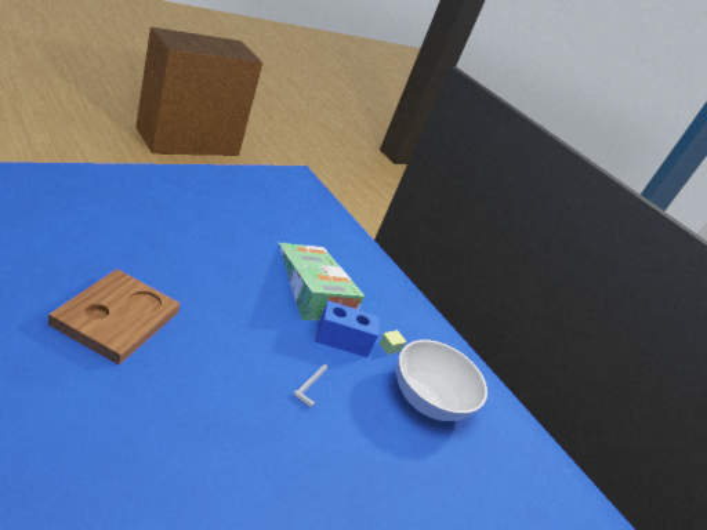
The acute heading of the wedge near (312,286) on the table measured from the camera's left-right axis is 73°.
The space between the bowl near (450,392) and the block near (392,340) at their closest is 1.0 inches.
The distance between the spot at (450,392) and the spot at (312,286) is 9.6 inches.
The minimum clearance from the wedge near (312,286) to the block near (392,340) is 2.0 inches.
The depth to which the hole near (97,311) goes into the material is 0.4 inches.
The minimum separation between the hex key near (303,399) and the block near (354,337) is 1.7 inches.
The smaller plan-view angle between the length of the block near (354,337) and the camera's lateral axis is 3°.
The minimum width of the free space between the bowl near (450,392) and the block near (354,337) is 1.5 inches.
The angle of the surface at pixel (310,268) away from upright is 74°.
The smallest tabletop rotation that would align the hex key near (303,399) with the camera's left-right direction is 60°.
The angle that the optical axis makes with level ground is 33°.
